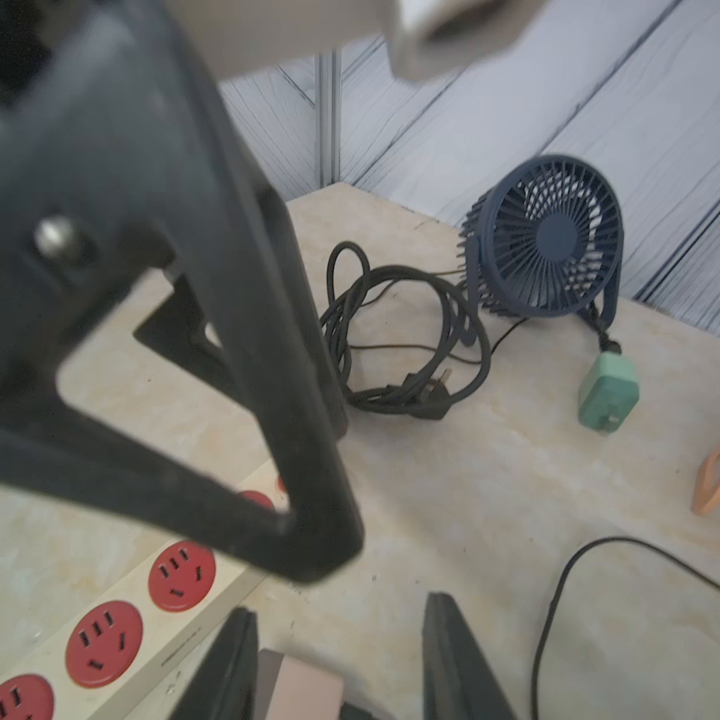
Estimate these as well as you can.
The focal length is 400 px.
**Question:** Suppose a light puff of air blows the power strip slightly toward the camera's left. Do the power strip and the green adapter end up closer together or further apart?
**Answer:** Further apart.

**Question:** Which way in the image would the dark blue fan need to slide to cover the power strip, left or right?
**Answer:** Left.

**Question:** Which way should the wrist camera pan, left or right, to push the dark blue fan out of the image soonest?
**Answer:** Left.

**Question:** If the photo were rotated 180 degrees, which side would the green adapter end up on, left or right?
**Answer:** Left.

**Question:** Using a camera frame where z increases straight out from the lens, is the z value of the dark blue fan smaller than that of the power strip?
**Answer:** No.

